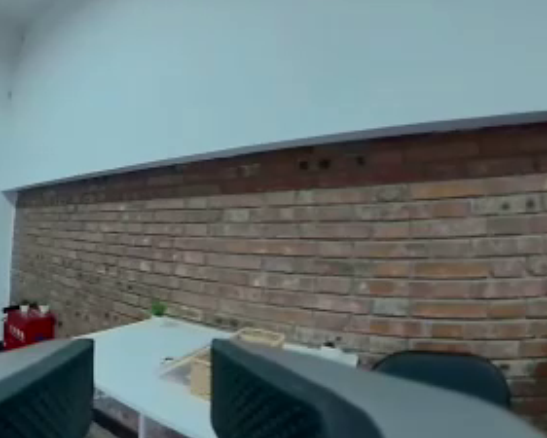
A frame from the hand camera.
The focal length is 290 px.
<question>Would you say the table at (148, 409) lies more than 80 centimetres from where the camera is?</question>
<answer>No.</answer>
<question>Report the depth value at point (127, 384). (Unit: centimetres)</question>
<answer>57.6 centimetres.</answer>
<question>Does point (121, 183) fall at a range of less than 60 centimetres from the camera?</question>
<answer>No.</answer>
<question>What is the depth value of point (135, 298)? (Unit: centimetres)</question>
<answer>123.6 centimetres.</answer>
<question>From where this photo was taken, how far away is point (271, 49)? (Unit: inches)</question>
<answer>38.3 inches.</answer>
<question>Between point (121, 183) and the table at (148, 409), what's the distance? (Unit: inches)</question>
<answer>44.8 inches.</answer>
